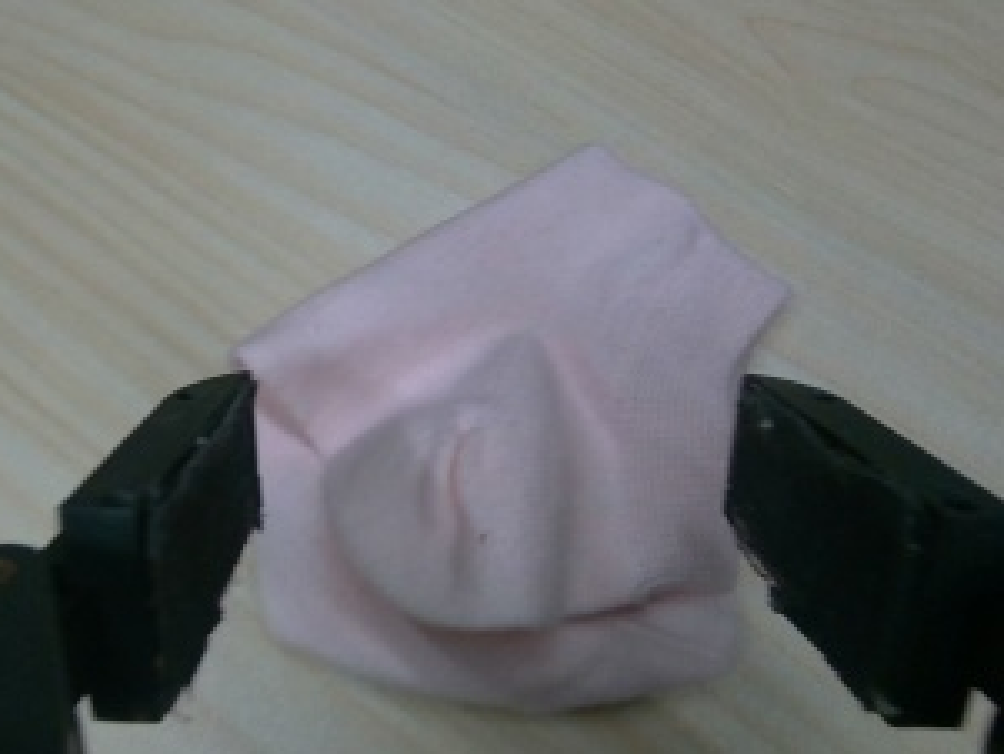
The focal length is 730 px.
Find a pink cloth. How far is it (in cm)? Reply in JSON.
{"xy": [502, 382], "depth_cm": 11.8}
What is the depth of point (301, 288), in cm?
14.9
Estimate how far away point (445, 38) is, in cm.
16.3
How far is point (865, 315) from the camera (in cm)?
13.6
